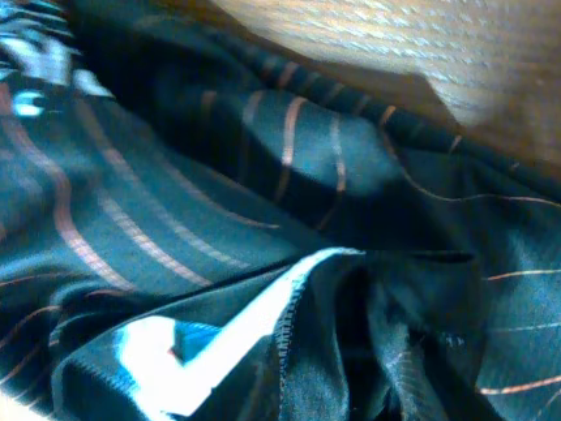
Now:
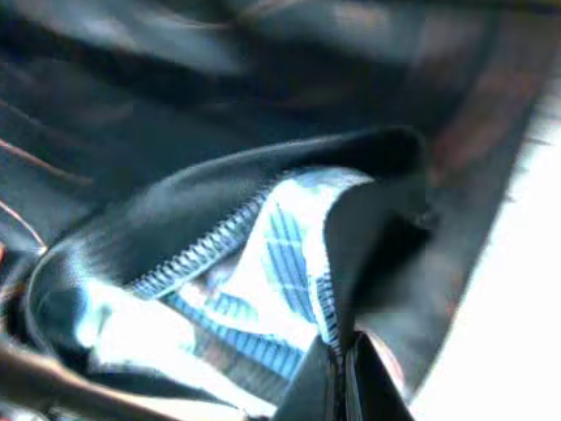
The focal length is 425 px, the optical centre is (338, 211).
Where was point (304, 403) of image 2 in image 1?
on the gripper
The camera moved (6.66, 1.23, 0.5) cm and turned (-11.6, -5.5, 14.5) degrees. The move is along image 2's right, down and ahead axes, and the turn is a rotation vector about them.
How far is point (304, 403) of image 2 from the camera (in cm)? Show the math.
Match in image 1: it moves with the camera, so can't triangulate
Depth by eye ≈ 6.3 cm
